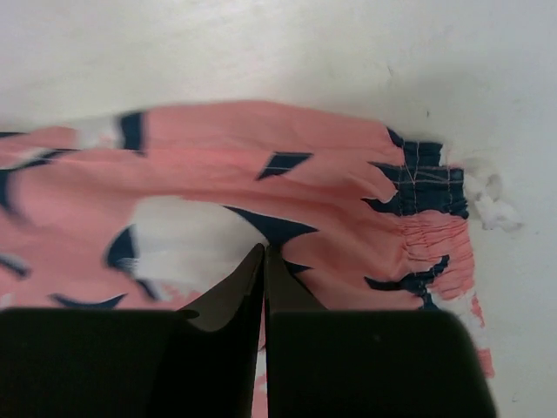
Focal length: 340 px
<question>Depth of the pink cloth near <261, 174> from the viewer? (Unit: m)</question>
<answer>0.149</answer>
<question>Report the depth value at the gathered elastic waistband near <431, 209>. (Unit: m)</question>
<answer>0.154</answer>
<question>Report the depth value at the small white frayed tuft near <487, 198>. (Unit: m)</question>
<answer>0.172</answer>
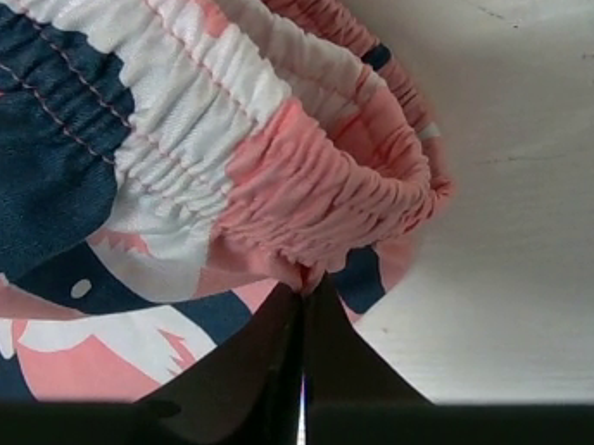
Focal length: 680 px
<question>Depth of the shorts near <42, 128> from the viewer? (Unit: m)</question>
<answer>0.093</answer>
<question>Report the depth value at the spot at <256, 69>. (Unit: m)</question>
<answer>0.098</answer>
<question>Report the depth value at the spot at <299, 316>. (Unit: m)</question>
<answer>0.116</answer>
